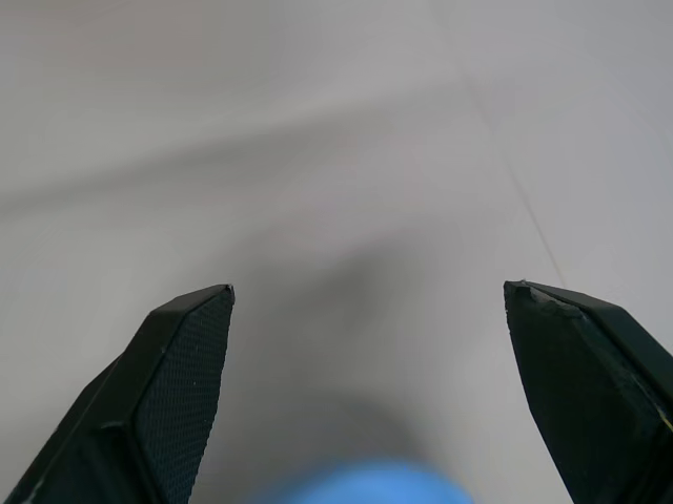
Question: how about the spot at column 203, row 432, is it farther than 20 centimetres from the camera
Answer: no

Question: how about the spot at column 177, row 448, is it farther than 16 centimetres from the camera
Answer: no

Question: how about the spot at column 197, row 447, is it farther than 3.9 centimetres from the camera
Answer: yes

Question: how about the spot at column 589, row 334, is it farther than 20 centimetres from the camera
Answer: no

Question: how about the spot at column 524, row 368, is it farther than 14 centimetres from the camera
Answer: no

Question: how about the spot at column 162, row 377, is it farther than 3 centimetres from the camera
Answer: yes

